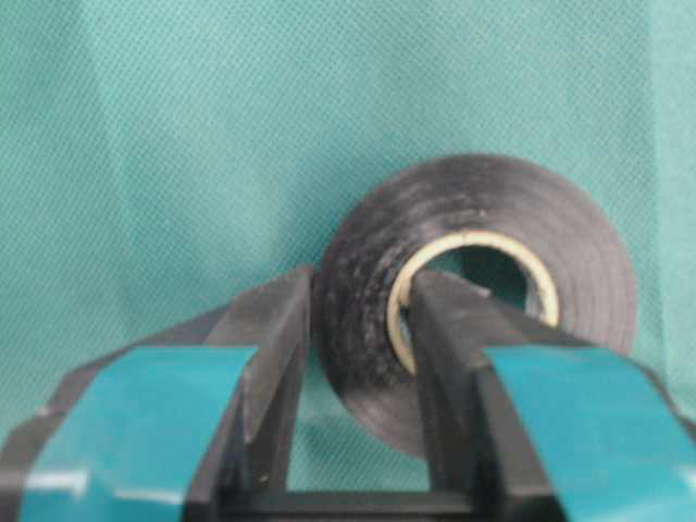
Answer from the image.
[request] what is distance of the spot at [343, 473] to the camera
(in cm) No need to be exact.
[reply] Estimated at 17 cm.
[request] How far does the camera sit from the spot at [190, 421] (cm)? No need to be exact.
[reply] That's 7 cm.
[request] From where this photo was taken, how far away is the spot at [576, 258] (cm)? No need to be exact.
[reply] Somewhere near 14 cm.
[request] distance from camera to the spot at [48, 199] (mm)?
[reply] 165 mm.
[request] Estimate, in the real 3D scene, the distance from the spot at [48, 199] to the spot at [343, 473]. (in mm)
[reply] Straight line: 99 mm.
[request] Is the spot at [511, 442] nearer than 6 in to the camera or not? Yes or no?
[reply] yes
